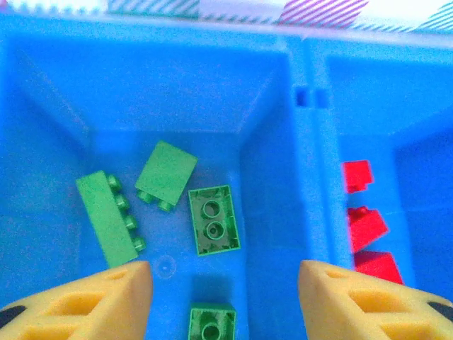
Putting the green lego at (107, 205) into the spot the red lego at (357, 171) currently occupies means moving it which way in the image, left or right? Answer in JSON.
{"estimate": "right"}
If a crop mistakenly cut the green lego at (107, 205) out of the photo, which half was kept, left or right? Answer in JSON.
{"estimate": "right"}
In which direction, rightward or leftward from the camera, would a sideways sweep of the green brick at (211, 203) bring it into contact with the red lego at (357, 171)? Answer in JSON.
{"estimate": "rightward"}
